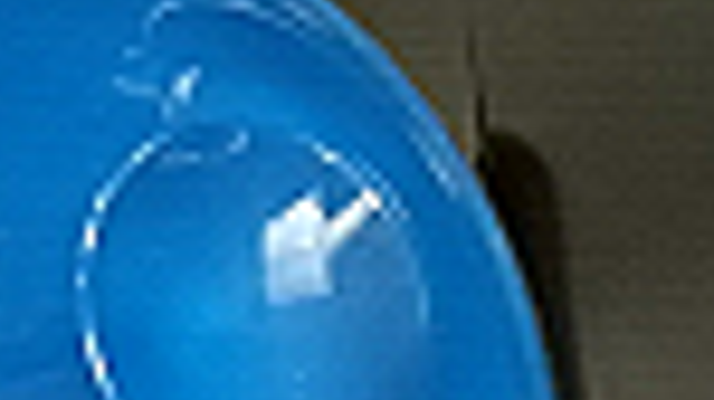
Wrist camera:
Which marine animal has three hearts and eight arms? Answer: The octopus.
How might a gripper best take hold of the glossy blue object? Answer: Grip it gently by the rim.
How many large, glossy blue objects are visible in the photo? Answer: One.
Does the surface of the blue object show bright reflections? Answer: Yes, it does.
Along the viewing direction, how far away is the blue bowl at (99, 252), in inches? Answer: approx. 7.9 inches
